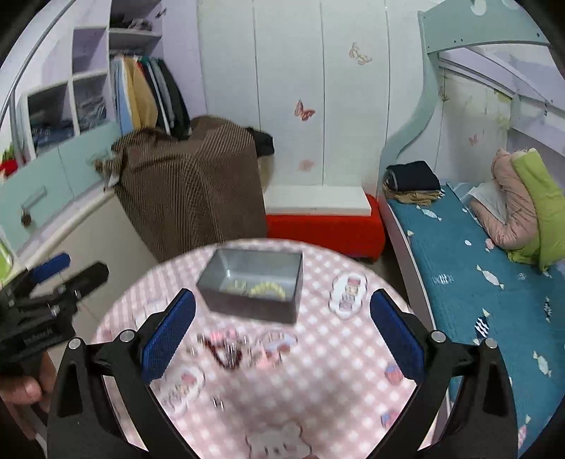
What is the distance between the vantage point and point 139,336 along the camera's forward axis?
6.3 centimetres

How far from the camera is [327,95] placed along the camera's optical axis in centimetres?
107.8

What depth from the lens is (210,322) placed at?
12.11 inches

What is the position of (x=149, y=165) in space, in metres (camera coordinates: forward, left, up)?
(0.679, 0.491, 0.239)

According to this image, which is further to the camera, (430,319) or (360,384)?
(430,319)

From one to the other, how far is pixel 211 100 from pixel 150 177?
77.3 centimetres

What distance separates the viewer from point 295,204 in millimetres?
1221

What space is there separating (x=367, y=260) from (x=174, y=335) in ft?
4.617

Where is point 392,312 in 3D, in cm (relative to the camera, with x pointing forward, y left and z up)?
(8.2, -4.9, -3.6)

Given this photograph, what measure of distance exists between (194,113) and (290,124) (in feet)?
2.024

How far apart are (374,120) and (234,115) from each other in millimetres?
859

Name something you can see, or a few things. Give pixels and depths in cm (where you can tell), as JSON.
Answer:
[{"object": "teal sheet", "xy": [477, 282]}, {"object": "box", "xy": [253, 284], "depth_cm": 36.3}, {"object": "table", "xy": [318, 381], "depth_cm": 22.3}]

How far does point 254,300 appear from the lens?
0.893 ft

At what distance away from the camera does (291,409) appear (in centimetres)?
19.5

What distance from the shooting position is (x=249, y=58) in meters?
0.988

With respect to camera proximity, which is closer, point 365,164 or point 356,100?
point 356,100

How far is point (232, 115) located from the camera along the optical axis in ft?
3.986

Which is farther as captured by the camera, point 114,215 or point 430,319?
point 114,215
